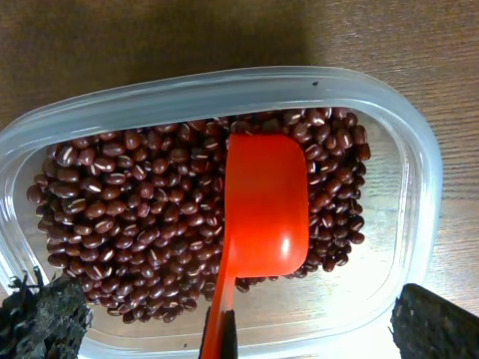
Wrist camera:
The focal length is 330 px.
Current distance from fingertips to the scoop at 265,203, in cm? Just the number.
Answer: 3
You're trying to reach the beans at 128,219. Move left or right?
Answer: left
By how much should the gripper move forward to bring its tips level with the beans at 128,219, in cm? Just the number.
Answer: 4
